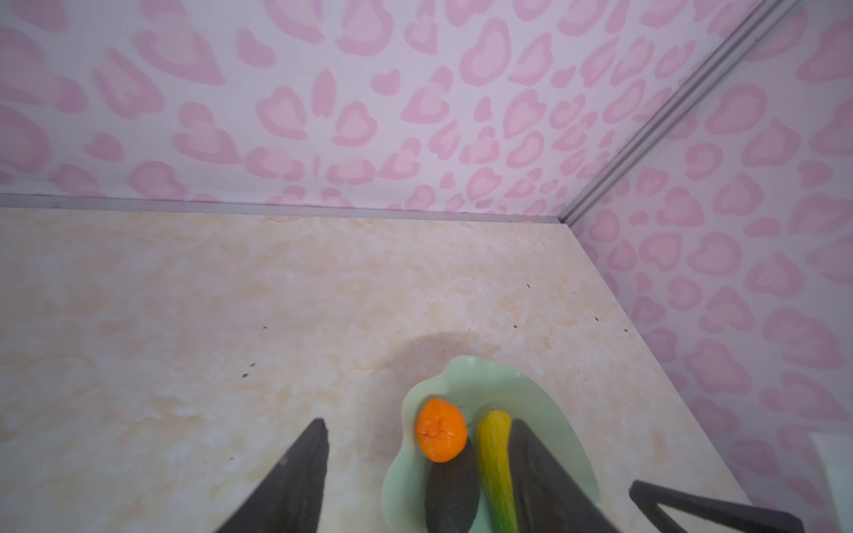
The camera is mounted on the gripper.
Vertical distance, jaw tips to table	25.3 cm
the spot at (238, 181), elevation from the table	2.0 cm
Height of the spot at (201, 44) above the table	17.9 cm
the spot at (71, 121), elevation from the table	8.2 cm
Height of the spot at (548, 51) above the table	27.0 cm
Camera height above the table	35.2 cm
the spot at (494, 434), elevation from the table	4.7 cm
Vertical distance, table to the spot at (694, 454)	0.0 cm
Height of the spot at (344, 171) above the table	5.2 cm
